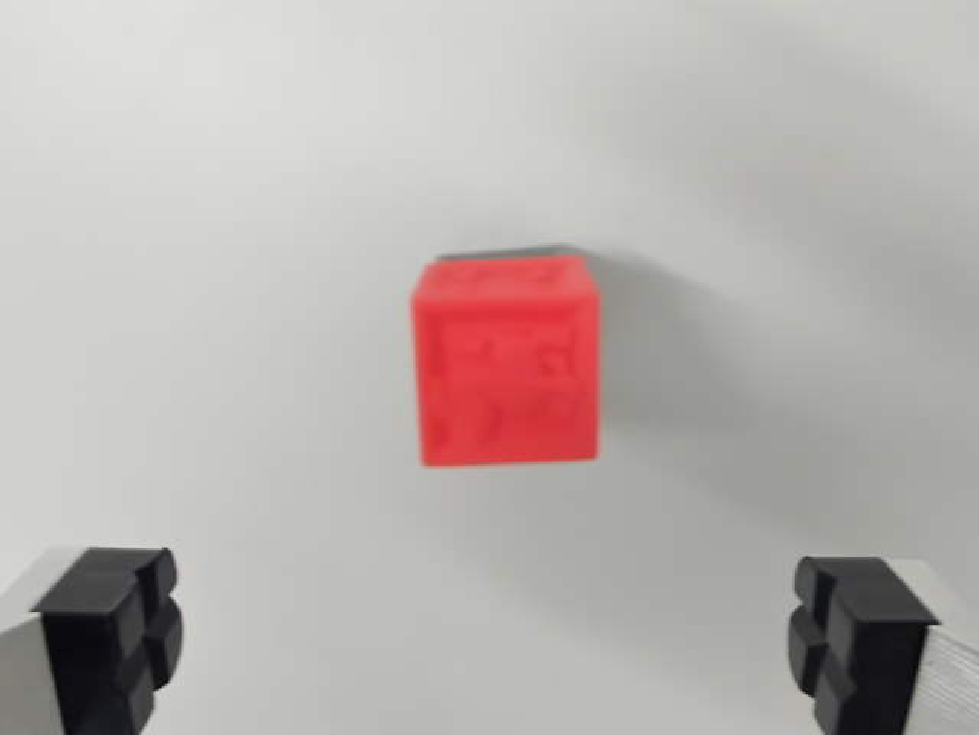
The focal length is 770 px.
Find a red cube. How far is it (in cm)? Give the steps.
Pixel: (505, 328)
Edges: (416, 363), (597, 357)
Size in pixels = √((597 - 416)² + (363 - 357)²) = 181 px
Physical size ≈ 5.3 cm
Depth = focal length × physical size / size in pixels = 770 × 5.3 / 181 = 22.5 cm
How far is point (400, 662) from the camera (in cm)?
37.5
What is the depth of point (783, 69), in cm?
30.1
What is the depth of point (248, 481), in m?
0.348
